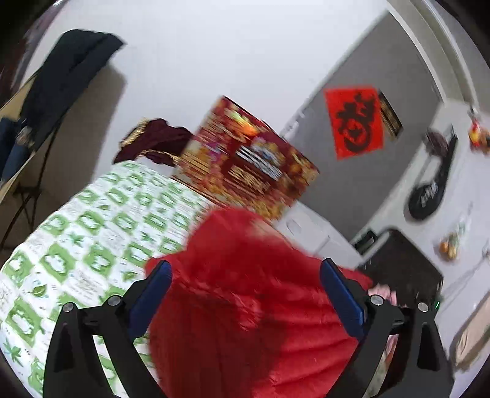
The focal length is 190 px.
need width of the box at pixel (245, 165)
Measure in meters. 0.262
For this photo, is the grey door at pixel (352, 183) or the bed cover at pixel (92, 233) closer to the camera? bed cover
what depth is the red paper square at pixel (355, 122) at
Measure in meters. 0.682
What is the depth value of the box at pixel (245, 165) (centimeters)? 52.6
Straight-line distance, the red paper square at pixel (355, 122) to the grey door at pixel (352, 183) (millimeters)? 301
